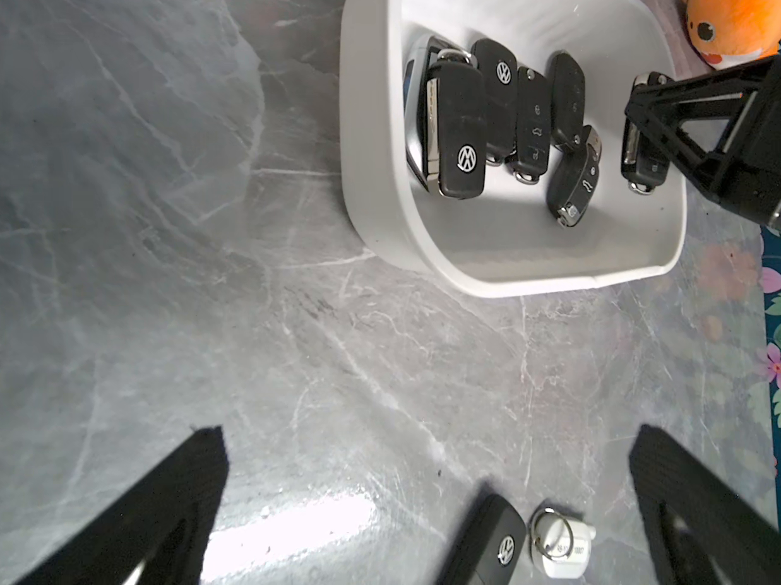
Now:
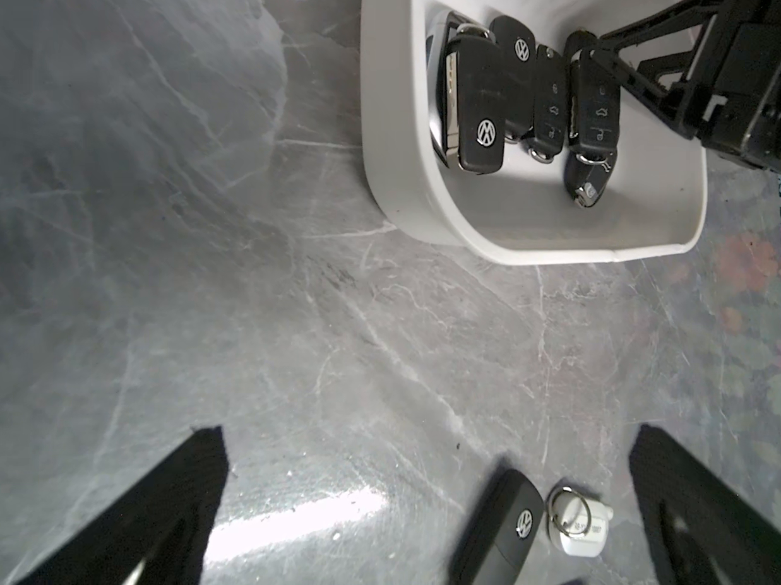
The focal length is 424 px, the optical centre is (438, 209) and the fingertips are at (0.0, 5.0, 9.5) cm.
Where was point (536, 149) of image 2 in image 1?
[520, 171]
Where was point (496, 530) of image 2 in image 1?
[477, 557]
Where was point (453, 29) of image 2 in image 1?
[434, 54]
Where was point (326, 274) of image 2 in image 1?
[303, 305]
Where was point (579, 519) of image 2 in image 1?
[562, 541]
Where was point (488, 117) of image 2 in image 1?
[469, 143]
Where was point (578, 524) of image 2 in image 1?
[560, 547]
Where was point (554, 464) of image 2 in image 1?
[537, 486]
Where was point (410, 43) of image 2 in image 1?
[388, 78]
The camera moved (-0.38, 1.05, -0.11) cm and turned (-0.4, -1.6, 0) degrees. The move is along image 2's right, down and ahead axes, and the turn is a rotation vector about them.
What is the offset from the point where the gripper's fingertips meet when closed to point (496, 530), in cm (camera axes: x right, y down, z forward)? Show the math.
In image 1: (477, 557)
Lens distortion: small
Corrected for the turn = (477, 557) rotated by (0.4, 1.6, 0) degrees = (489, 553)
Parallax in y = 553 - 530 = 23 px
Pixels from centre = 553 - 209 = 344 px
Depth = (focal length * move down - pixels from centre * move ahead) / parallax = (424 * 1.05 - 344 * (-0.11)) / 23 = (445.2 - (-37.84)) / 23 = 483.04 / 23 = 21.0 cm
Right of the camera ~ 2.9 cm
Down from the camera ~ 15.0 cm
Offset = (right, down, depth) - fingertips = (2.9, 15.0, 21.0) - (0.0, 5.0, 9.5) = (2.9, 10.0, 11.5) cm
Would closing now pinch that exact spot? no
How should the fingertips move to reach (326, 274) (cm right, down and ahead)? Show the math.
In image 1: (303, 305)
Lens distortion: small, but non-square pixels can throw off triangulation
Depth ~ 18.6 cm
Right of the camera ~ -4.9 cm
Down from the camera ~ 2.7 cm
Offset = (right, down, depth) - fingertips = (-4.9, 2.7, 18.6) - (0.0, 5.0, 9.5) = (-4.9, -2.3, 9.1) cm
Would closing now pinch that exact spot? no
